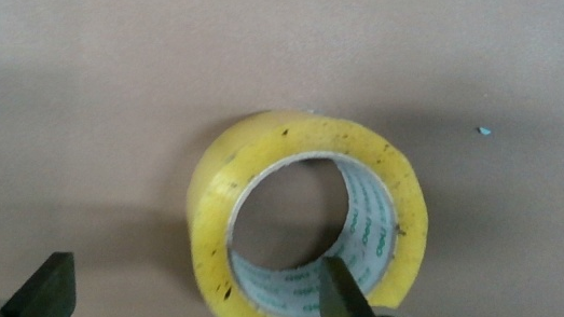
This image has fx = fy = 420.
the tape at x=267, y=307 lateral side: Right
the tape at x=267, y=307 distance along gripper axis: 1.2 cm
